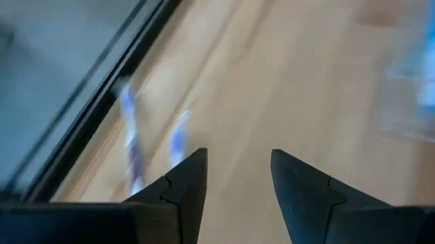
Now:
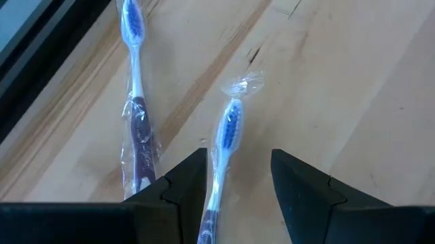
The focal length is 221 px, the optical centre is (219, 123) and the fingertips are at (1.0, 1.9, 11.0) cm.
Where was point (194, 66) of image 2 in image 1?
[161, 118]
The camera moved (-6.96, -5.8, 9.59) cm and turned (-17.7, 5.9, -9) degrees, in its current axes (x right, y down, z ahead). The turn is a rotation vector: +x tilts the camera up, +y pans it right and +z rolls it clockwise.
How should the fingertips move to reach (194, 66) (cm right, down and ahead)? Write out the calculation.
In image 1: (161, 118)
Lens distortion: small
With the camera's turn undone = (161, 118) rotated by (17.7, -5.9, 9) degrees = (139, 34)
Shift in x = 139 - 194 = -55 px
Pixels from centre = 139 - 219 = -80 px
Depth = (focal length · move right - pixels from centre · move ahead) / shift = (221 · (-6.96) - (-80) · 9.59) / (-55) = (-1538.16 - (-767.2)) / (-55) = -770.96 / (-55) = 14.0 cm
Right of the camera = (x - centre x) · depth / focal length = (194 - 219) · 14.0 / 221 = -1.6 cm
Down from the camera = (y - centre y) · depth / focal length = (66 - 123) · 14.0 / 221 = -3.6 cm
Offset = (right, down, depth) - fingertips = (-1.6, -3.6, 14.0) - (1.0, 1.9, 11.0) = (-2.6, -5.5, 3.0) cm
Between the fingers? no
